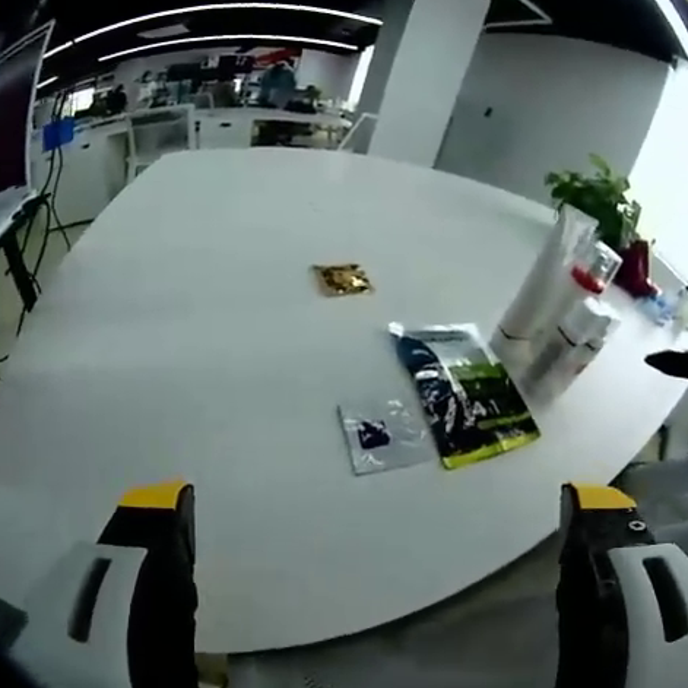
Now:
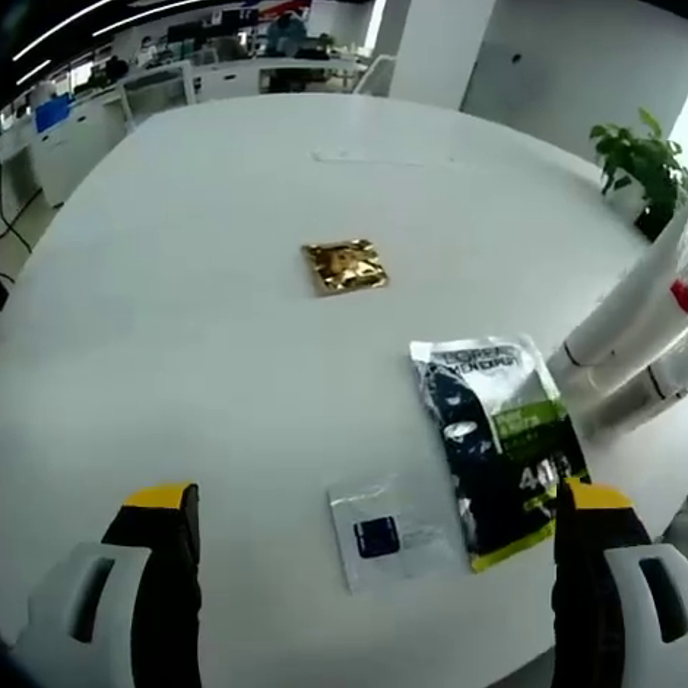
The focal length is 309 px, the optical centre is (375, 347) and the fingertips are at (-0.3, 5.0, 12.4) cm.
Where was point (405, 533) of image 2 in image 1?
[393, 435]
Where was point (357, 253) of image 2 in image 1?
[351, 271]
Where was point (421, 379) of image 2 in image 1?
[398, 345]
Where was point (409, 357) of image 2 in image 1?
[388, 331]
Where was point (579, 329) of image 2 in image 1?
[508, 312]
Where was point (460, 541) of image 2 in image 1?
[434, 446]
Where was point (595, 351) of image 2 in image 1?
[521, 326]
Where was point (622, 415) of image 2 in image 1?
[547, 368]
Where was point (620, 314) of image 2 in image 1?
[532, 294]
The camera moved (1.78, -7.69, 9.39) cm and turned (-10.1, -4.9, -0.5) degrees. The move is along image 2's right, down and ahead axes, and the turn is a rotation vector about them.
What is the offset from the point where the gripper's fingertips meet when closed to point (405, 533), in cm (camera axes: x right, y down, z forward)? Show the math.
Match in image 1: (393, 435)
Lens distortion: too large to triangulate
Depth ≈ 15.0 cm
Right of the camera ≈ 1.7 cm
Down from the camera ≈ 10.4 cm
From the fingertips = (right, down, depth) - fingertips = (1.7, 10.4, 15.0) - (-0.3, 5.0, 12.4) = (2.0, 5.4, 2.6) cm
If I closed now, would that point be between the fingertips? no
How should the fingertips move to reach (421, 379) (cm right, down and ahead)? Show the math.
Match in image 1: (398, 345)
Lens distortion: small
With the camera's turn undone = (398, 345) rotated by (10.1, 4.9, 0.5) degrees = (426, 290)
Shift in y = 290 - 379 = -89 px
Pixels from centre = 290 - 347 = -57 px
Depth = (focal length * move down - pixels from centre * move ahead) / shift = (309 * (-7.69) - (-57) * 9.39) / (-89) = (-2376.21 - (-535.23)) / (-89) = -1840.98 / (-89) = 20.7 cm
Right of the camera = (x - centre x) * depth / focal length = (421 - 375) * 20.7 / 309 = 3.1 cm
Down from the camera = (y - centre y) * depth / focal length = (379 - 347) * 20.7 / 309 = 2.1 cm
From the fingertips = (right, down, depth) - fingertips = (3.1, 2.1, 20.7) - (-0.3, 5.0, 12.4) = (3.4, -2.9, 8.3) cm
If I closed now, would that point be between the fingertips? no
